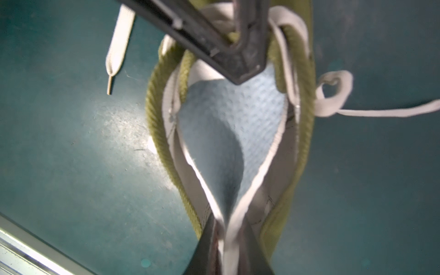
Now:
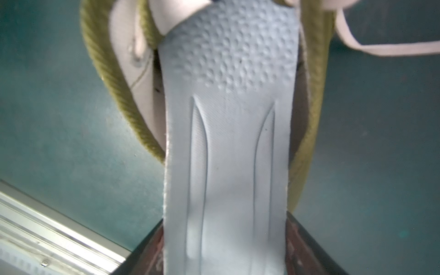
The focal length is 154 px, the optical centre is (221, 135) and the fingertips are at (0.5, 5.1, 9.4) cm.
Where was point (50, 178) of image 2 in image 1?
[21, 186]
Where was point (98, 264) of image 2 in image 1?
out of view
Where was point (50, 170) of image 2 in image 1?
[23, 177]
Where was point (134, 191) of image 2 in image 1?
[117, 206]
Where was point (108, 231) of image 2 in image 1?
[76, 250]
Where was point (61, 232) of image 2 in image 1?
[16, 249]
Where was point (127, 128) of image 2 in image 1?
[123, 143]
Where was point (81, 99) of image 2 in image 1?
[79, 108]
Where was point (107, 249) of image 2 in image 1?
[68, 272]
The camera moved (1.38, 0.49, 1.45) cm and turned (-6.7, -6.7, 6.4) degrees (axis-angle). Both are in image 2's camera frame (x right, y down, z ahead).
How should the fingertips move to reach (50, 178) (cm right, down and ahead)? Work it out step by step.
Match in image 1: (21, 186)
Lens distortion: small
Corrected for the turn = (21, 186) rotated by (6.7, 6.7, -6.4) degrees = (73, 179)
Shift in x = 73 - 50 = 23 px
Pixels from centre = 73 - 221 = -148 px
Depth = (focal length * move right - pixels from centre * move ahead) / shift = (154 * 1.38 - (-148) * 1.45) / 23 = (212.52 - (-214.6)) / 23 = 427.12 / 23 = 18.6 cm
Right of the camera: about -20.7 cm
Down from the camera: about 4.8 cm
From the fingertips = (right, down, depth) - fingertips = (-20.7, 4.8, 18.6) - (0.5, 5.1, 9.4) = (-21.2, -0.3, 9.2) cm
Between the fingers? no
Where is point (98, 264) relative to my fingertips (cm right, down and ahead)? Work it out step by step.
Match in image 1: out of view, so can't triangulate
Estimated depth: about 22.6 cm
Right of the camera: about -18.1 cm
Down from the camera: about 17.6 cm
From the fingertips = (right, down, depth) - fingertips = (-18.1, 17.6, 22.6) - (0.5, 5.1, 9.4) = (-18.6, 12.5, 13.2) cm
Between the fingers? no
